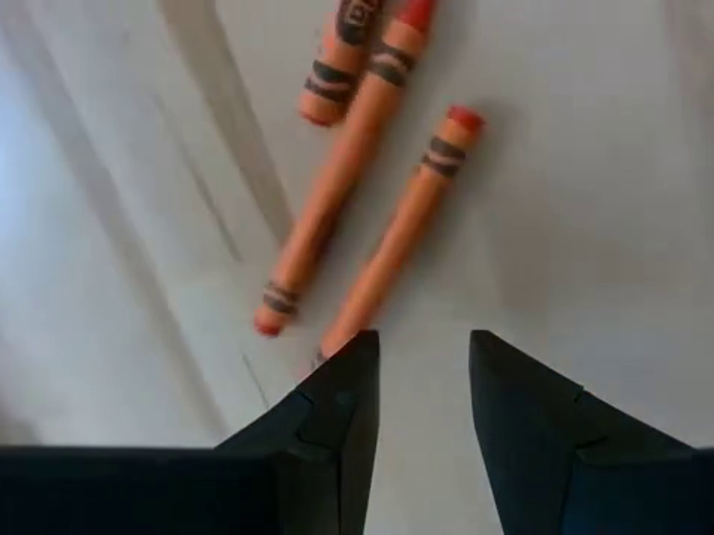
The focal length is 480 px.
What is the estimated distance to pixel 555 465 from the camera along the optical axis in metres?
0.063

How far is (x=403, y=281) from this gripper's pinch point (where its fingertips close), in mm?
19

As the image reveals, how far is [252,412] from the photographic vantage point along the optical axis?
0.448 feet

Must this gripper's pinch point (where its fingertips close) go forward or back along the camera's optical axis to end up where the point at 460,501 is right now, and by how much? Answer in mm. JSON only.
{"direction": "forward", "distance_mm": 25}

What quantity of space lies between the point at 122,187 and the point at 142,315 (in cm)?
3.4

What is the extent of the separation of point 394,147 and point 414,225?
1.8cm

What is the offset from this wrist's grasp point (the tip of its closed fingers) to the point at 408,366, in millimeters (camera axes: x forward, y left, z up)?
(15, 3, -5)

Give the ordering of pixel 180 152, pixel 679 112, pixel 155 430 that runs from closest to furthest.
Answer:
pixel 679 112 → pixel 180 152 → pixel 155 430

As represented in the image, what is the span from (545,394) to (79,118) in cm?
11.9

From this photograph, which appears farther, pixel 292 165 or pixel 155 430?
pixel 155 430

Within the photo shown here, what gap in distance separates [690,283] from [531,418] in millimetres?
63

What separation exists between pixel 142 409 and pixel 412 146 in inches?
4.25

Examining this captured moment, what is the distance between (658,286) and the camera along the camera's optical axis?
105 millimetres

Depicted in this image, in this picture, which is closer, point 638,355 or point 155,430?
point 638,355

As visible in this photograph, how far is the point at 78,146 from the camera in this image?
0.395ft

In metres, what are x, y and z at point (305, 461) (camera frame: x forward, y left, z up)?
(0.040, 0.004, -0.016)

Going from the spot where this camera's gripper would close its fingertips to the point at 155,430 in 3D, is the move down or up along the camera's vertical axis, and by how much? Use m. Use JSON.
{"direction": "down", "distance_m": 0.028}

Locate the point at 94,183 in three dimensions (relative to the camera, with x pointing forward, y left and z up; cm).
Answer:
(12.3, 6.5, 2.1)

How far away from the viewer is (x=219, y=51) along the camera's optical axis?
107 mm

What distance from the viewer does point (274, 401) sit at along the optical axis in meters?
0.134

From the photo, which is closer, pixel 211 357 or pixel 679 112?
pixel 679 112

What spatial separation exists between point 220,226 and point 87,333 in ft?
0.176

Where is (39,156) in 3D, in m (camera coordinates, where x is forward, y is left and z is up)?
(0.123, 0.078, 0.027)

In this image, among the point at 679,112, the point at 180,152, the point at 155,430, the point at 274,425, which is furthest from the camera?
the point at 155,430

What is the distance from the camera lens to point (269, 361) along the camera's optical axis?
13.0 cm

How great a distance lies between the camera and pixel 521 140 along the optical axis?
10.1 centimetres

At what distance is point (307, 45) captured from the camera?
0.339ft
